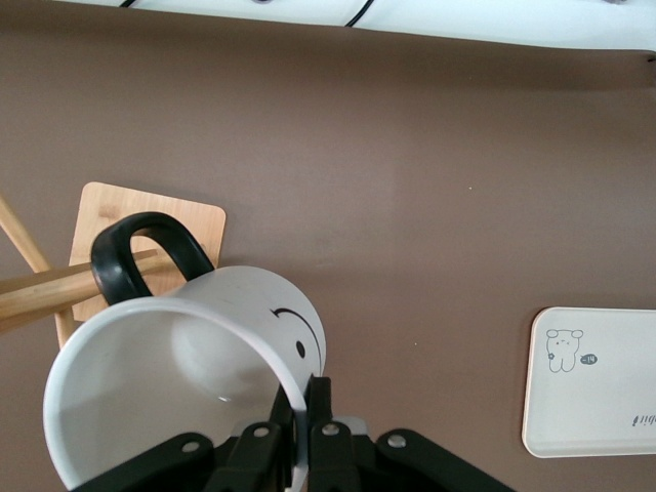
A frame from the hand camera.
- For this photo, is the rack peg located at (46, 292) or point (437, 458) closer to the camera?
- Point (437, 458)
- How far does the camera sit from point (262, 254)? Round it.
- Approx. 0.49 m
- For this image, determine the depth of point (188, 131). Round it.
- Approx. 0.47 m
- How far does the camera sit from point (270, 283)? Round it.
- Approx. 0.19 m
